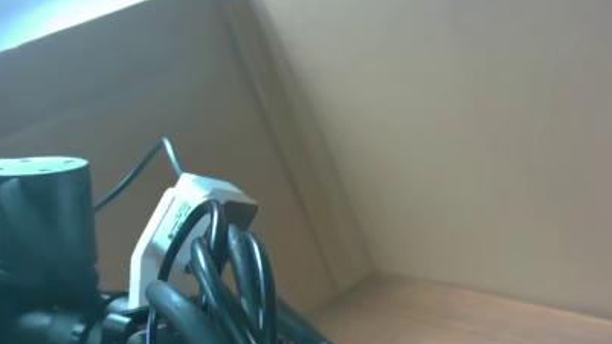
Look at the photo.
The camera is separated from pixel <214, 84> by 1024 mm.
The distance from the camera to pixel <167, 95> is 980 mm.
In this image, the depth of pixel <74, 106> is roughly 903 mm.
